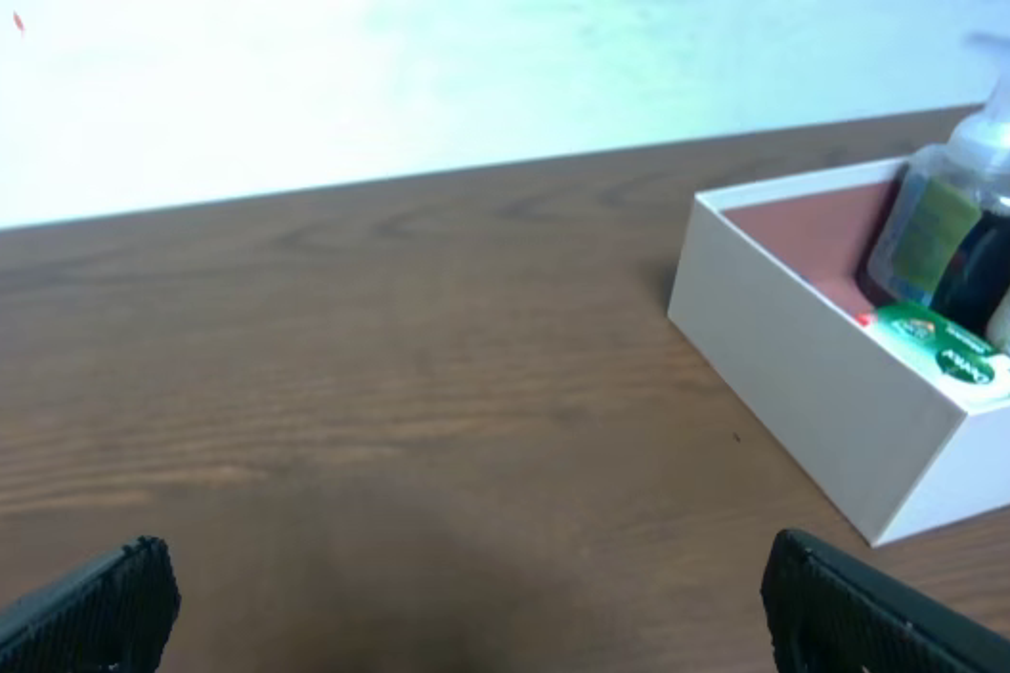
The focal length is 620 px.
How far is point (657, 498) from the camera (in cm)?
31.7
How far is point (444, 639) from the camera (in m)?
0.264
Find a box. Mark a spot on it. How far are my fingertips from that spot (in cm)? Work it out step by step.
Where the fingertips would meet: at (450, 565), depth ≈ 9.5 cm
Box: at (919, 459), depth ≈ 25.6 cm
Forward = object depth − fingertip depth = 25.6 − 9.5 = 16.1 cm
Right of the fingertips ≈ 19.4 cm
Down from the fingertips ≈ 1.4 cm
Distance = √(forward² + right² + down²) = √(16.1² + 19.4² + 1.4²) = 25.2 cm
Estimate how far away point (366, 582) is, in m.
0.284
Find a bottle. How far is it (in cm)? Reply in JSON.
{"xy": [974, 207], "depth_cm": 34.6}
